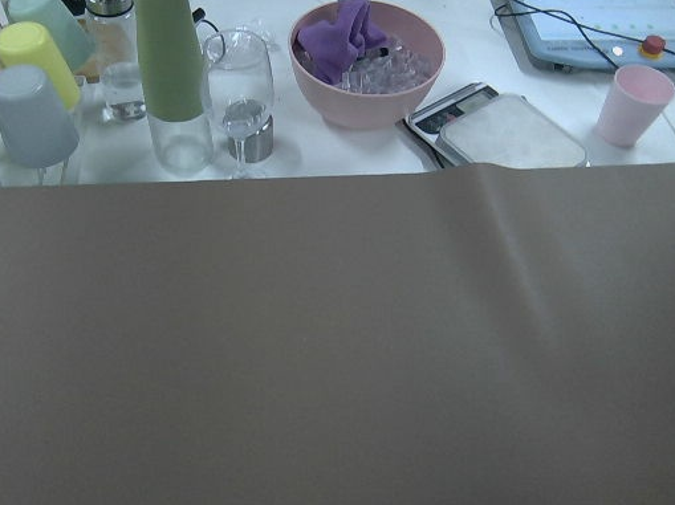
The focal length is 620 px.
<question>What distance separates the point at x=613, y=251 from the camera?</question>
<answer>The camera sees the point at x=613, y=251 at a depth of 601 millimeters.</answer>
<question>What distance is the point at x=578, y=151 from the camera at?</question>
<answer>The point at x=578, y=151 sits 774 millimeters from the camera.</answer>
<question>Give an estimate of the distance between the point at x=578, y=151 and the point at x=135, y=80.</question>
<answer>Measured in 3D, the distance from the point at x=578, y=151 to the point at x=135, y=80 is 550 millimeters.</answer>
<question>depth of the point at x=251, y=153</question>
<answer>Measured from the camera, the point at x=251, y=153 is 747 millimeters away.</answer>
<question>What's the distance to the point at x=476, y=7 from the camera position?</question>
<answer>The camera sees the point at x=476, y=7 at a depth of 1021 millimeters.</answer>
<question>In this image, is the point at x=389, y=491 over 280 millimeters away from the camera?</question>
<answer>Yes.</answer>
